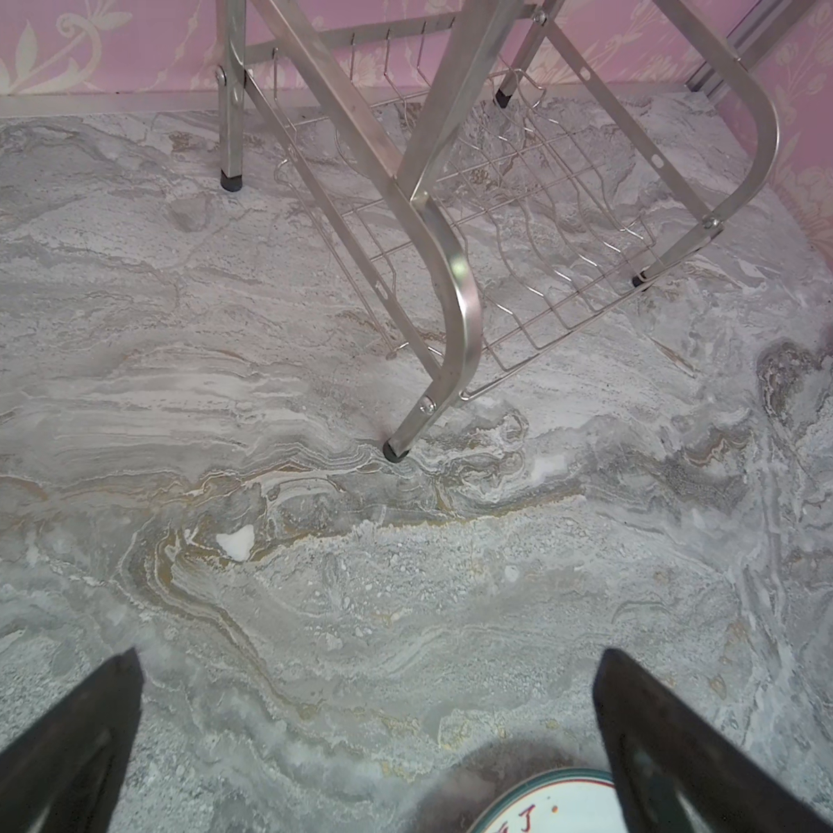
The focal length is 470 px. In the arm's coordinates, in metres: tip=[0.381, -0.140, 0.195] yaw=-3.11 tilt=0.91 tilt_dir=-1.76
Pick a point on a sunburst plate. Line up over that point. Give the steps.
Sunburst plate: at (550, 800)
Going straight down, the gripper lands at: (271, 648)
Offset right in the image ≈ 0.154 m
Offset up in the image ≈ -0.072 m
Image right, in the arm's axes = (cos(yaw), sin(yaw)) = (cos(-3.11), sin(-3.11)) = (-1.000, -0.032)
Image up, in the arm's axes = (-sin(yaw), cos(yaw)) = (0.032, -1.000)
Move = offset right × image right + offset up × image up = 0.154 × (-1.000, -0.032) + (-0.072) × (0.032, -1.000) = (-0.156, 0.067) m
Target = tip + move = (0.381, -0.140) + (-0.156, 0.067) = (0.225, -0.073) m
Length of the move = √((-0.156)² + 0.067²) = 0.170 m
Already lined up (within 0.02 m)? 0.170 ≥ 0.02, so no
